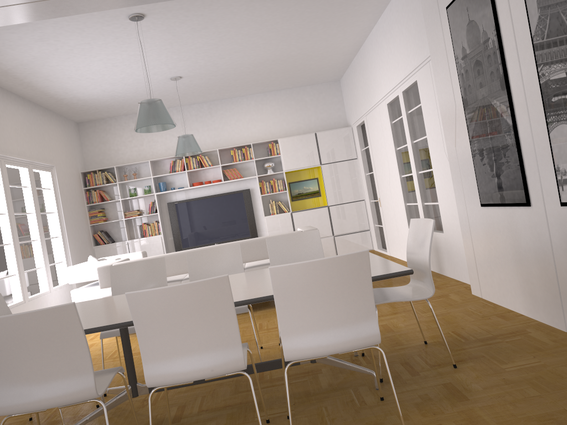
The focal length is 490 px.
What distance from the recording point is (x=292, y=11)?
6012 millimetres

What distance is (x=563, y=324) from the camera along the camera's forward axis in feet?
11.1

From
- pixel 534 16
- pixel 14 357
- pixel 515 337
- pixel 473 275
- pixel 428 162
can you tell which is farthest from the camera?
pixel 428 162

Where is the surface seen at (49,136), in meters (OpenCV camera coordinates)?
(-3.95, -1.10, 8.28)

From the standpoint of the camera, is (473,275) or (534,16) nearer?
(534,16)

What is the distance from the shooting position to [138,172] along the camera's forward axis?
978 cm

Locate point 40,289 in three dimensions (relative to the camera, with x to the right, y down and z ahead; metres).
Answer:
(-3.53, 1.26, 7.13)

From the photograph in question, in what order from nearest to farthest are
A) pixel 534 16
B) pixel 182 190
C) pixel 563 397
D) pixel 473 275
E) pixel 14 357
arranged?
1. pixel 14 357
2. pixel 563 397
3. pixel 534 16
4. pixel 473 275
5. pixel 182 190

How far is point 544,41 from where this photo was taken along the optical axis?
3032 millimetres

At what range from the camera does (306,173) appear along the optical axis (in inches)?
392

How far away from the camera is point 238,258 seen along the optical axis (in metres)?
4.24

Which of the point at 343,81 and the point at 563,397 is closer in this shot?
the point at 563,397

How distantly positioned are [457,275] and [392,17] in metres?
3.32

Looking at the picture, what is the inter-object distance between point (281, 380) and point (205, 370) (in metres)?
1.25

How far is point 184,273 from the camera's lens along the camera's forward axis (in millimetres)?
5737

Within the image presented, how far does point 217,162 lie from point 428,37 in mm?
5788

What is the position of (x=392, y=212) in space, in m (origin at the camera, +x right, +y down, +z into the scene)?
(1.75, 0.17, 7.88)

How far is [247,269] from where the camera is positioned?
5.79m

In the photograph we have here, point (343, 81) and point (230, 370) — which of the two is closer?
point (230, 370)

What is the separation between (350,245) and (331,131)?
2.28 metres

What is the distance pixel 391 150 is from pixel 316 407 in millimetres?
5065

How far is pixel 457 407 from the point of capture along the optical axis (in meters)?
2.56

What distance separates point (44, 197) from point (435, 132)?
5.99m
